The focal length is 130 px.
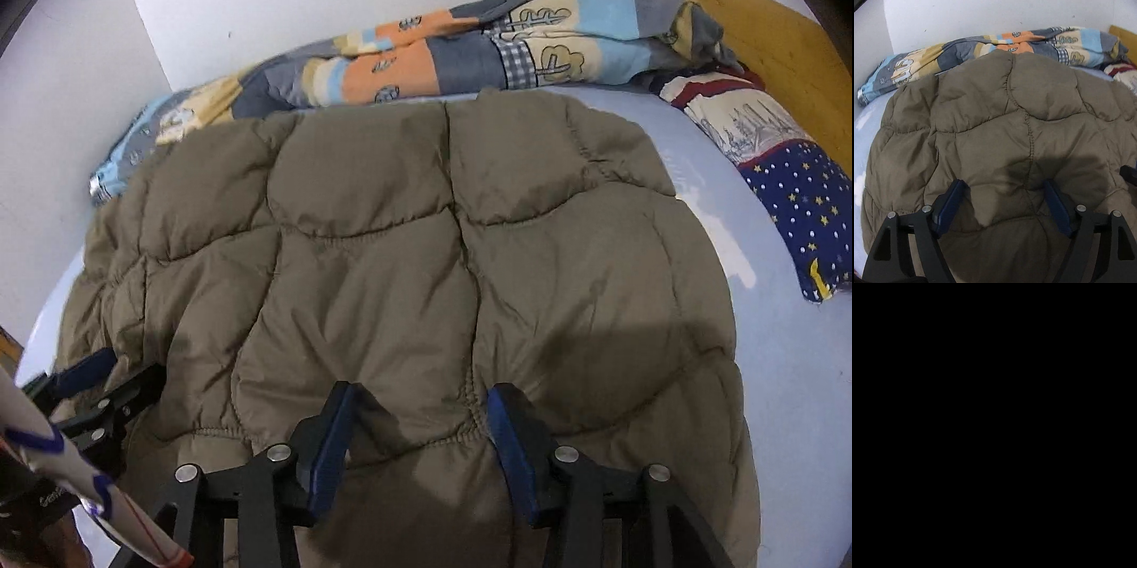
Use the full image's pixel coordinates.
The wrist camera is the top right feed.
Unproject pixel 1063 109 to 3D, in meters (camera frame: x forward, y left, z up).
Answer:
(0.119, -0.067, 0.033)

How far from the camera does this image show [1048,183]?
95 mm

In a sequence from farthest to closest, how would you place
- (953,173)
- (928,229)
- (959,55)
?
(959,55) > (953,173) > (928,229)

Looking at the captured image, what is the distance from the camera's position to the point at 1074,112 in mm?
123

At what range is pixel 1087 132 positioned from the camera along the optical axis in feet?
0.35

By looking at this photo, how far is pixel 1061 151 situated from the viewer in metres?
0.10

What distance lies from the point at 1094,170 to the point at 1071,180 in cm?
2.5

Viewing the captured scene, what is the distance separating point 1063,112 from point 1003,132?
0.210 feet

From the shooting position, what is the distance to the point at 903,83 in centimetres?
51.9

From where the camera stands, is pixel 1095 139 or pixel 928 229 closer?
pixel 928 229

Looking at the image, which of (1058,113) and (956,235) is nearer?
(956,235)

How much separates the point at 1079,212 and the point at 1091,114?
0.11 meters

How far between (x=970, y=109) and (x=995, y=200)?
8.7cm

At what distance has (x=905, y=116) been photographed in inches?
5.32

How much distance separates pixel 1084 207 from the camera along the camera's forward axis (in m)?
0.06

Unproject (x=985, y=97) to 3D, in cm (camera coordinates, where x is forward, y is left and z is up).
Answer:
(12.8, 1.1, 4.3)

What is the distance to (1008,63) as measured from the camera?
0.13 meters
